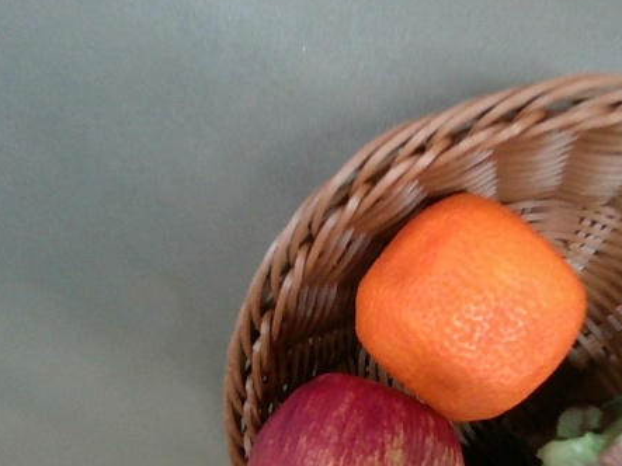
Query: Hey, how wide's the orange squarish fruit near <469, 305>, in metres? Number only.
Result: 0.067
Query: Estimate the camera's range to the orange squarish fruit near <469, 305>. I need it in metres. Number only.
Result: 0.161
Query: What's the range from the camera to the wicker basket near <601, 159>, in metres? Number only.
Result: 0.180
